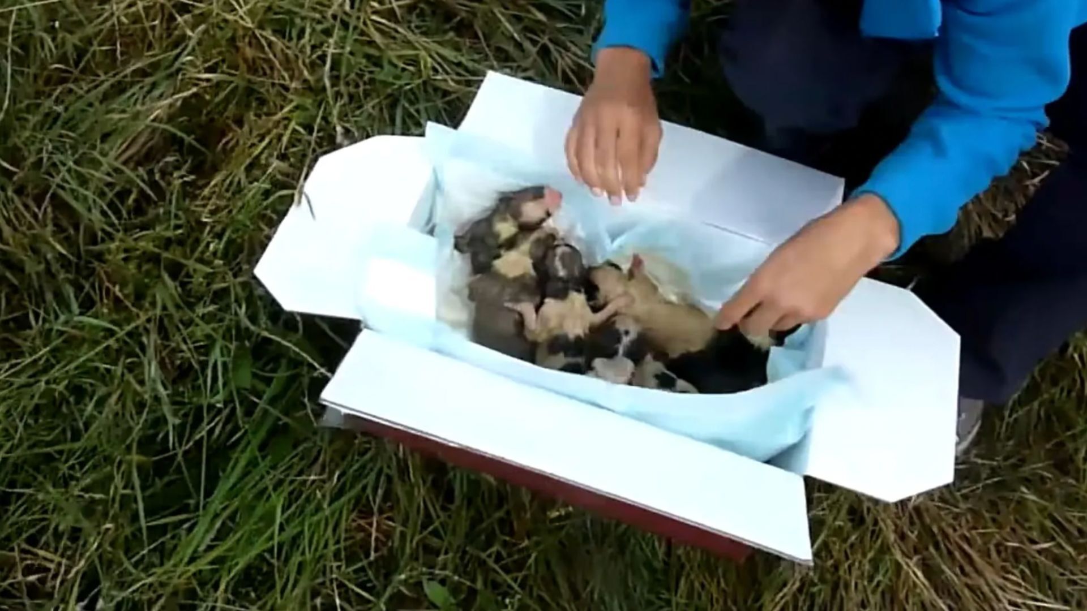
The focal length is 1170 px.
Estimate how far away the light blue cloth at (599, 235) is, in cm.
73.2
